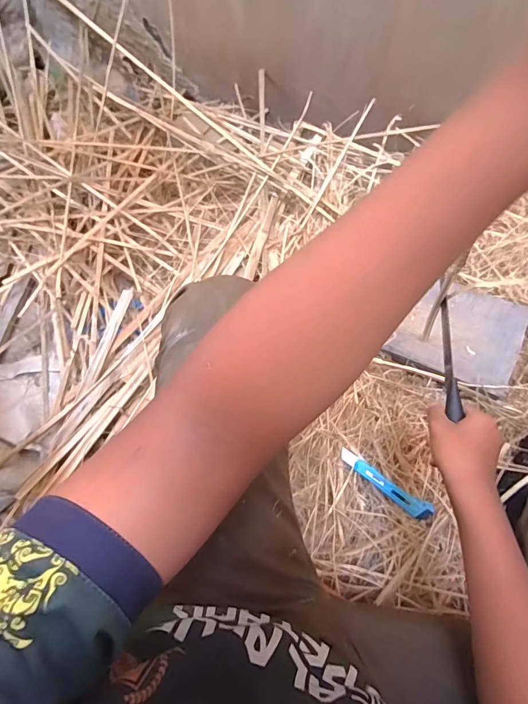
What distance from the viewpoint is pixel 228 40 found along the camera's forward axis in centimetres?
94.5

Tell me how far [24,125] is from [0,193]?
194mm

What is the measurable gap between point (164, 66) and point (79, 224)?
54.9cm

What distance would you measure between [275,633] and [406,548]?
402mm

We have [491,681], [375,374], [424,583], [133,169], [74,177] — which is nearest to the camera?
[491,681]

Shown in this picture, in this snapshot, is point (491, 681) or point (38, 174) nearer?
point (491, 681)

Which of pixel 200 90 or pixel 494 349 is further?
pixel 200 90

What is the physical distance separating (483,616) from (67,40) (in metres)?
1.65

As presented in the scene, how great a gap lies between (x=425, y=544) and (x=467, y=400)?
25.9 centimetres

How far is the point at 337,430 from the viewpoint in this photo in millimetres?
723

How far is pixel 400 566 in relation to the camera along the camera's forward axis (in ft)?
2.08

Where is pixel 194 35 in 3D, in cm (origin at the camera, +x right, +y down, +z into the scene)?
(-16.8, -76.9, 97.2)

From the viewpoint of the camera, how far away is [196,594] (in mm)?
368

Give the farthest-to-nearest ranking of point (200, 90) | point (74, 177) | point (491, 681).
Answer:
point (200, 90)
point (74, 177)
point (491, 681)

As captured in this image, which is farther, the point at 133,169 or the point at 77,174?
the point at 133,169

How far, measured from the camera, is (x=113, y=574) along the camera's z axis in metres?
0.19

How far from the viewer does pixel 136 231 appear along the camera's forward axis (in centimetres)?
92.1

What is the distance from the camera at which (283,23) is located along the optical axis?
2.777 ft

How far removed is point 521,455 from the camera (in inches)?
27.74

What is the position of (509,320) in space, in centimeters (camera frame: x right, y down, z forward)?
(43.7, -5.6, 71.0)

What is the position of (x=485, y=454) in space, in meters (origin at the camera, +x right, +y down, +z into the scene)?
(0.244, 0.112, 0.439)

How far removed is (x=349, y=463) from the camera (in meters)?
0.69

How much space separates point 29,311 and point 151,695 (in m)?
0.83
